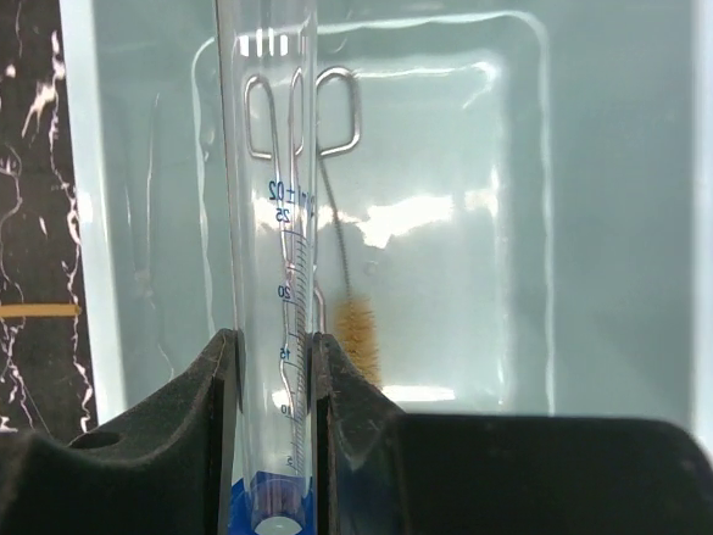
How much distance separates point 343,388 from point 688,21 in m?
0.18

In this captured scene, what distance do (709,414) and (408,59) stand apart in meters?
0.22

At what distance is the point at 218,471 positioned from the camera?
101 millimetres

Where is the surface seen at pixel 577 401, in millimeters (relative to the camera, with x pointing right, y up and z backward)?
(108, -66, -269)

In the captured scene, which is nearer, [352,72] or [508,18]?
[508,18]

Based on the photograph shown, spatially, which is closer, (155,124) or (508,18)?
(155,124)

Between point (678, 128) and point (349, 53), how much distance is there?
169mm

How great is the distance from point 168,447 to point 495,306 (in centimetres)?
27.6

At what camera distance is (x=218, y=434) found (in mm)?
104

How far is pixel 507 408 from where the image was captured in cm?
32.3

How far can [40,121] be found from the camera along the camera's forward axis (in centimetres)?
30.7

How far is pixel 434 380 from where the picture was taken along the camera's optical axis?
323mm

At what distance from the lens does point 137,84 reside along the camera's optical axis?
0.632 feet

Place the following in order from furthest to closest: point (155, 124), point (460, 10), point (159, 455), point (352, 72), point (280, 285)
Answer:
point (352, 72) > point (460, 10) > point (155, 124) > point (280, 285) > point (159, 455)

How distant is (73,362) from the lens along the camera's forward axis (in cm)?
31.8

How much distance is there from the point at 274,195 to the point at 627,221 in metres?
0.16

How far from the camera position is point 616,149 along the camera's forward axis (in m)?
0.23

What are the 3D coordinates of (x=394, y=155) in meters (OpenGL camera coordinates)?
(0.021, 0.065, -0.313)

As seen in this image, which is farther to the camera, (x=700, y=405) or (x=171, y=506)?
(x=700, y=405)

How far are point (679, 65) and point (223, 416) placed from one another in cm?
18.8

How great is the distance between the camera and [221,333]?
0.450 ft

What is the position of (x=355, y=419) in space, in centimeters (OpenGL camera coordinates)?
(0.0, -2.4, -8.3)

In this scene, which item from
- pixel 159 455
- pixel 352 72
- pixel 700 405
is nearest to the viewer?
pixel 159 455
